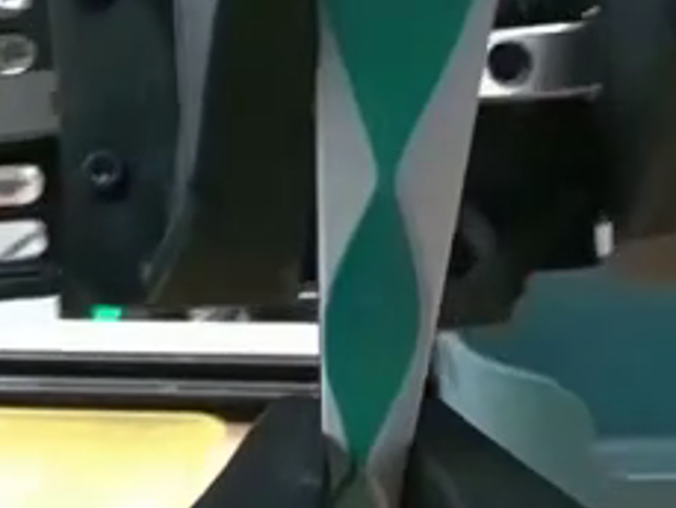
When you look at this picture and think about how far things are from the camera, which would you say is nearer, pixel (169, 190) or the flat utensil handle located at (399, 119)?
the flat utensil handle located at (399, 119)
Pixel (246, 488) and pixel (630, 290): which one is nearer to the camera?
pixel (246, 488)
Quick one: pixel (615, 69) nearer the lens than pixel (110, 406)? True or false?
true
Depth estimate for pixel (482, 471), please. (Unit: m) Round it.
0.09 m
